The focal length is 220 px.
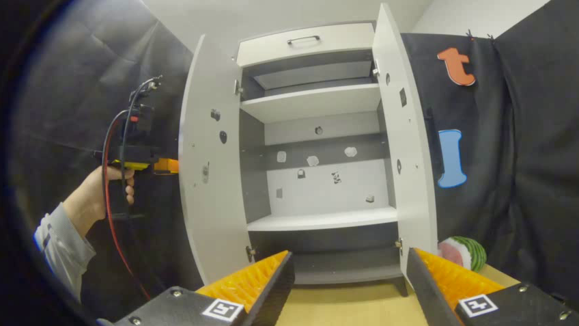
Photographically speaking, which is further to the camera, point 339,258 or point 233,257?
point 339,258

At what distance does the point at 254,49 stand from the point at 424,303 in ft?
2.538

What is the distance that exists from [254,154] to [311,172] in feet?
0.767

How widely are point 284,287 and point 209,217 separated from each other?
0.410 meters

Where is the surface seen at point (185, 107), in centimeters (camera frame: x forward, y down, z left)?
(44.0, -13.5, 24.3)

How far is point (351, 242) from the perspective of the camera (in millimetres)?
848

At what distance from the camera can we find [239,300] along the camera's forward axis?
9.0 cm

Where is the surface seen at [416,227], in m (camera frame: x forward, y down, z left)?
(0.362, 0.151, -0.246)

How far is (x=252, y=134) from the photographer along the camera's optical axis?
2.622 feet

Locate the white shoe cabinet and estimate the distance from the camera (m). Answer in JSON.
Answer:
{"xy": [319, 117], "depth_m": 0.857}

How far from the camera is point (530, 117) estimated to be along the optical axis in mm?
532

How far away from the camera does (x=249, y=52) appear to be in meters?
0.628

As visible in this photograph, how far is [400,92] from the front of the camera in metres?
0.386

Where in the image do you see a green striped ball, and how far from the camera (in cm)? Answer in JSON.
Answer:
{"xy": [464, 251], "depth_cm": 51.8}

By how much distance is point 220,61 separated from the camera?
0.555m

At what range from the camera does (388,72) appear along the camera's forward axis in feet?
1.483

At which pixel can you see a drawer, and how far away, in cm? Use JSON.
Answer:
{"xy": [306, 42], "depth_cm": 59.7}

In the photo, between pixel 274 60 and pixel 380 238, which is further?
pixel 380 238

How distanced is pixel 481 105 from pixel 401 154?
31.35 inches
